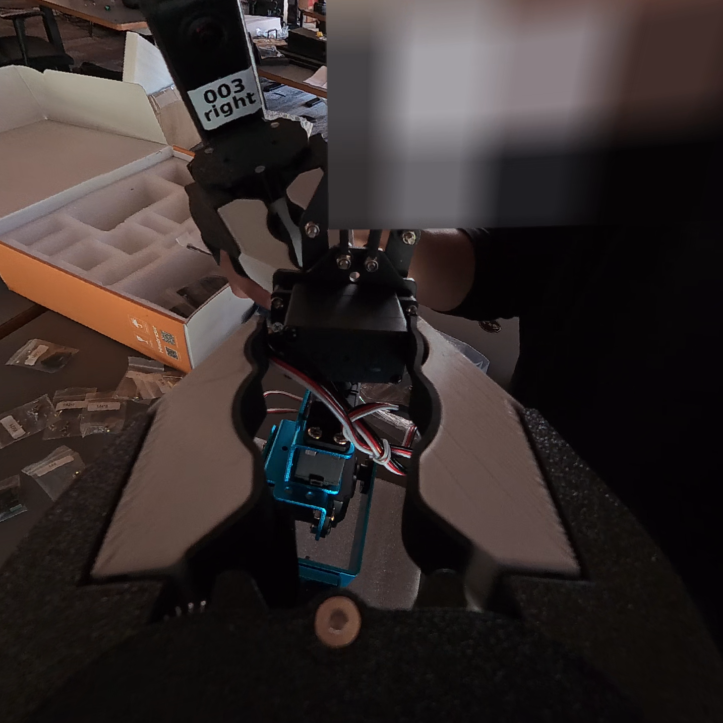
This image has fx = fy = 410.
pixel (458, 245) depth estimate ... 0.394 m
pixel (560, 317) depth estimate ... 0.301 m
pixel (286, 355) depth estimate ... 0.133 m
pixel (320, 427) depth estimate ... 0.162 m
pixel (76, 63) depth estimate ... 3.771 m
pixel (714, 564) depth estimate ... 0.223 m
